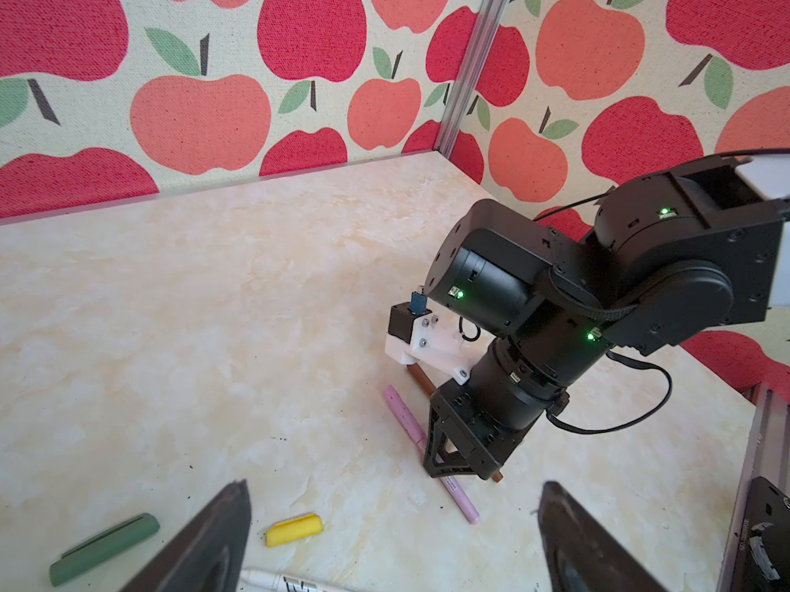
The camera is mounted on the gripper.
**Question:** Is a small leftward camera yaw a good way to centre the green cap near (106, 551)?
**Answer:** Yes

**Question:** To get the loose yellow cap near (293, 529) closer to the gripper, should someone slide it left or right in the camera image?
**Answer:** Right

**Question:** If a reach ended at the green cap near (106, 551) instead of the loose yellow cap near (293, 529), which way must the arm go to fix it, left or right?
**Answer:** Right

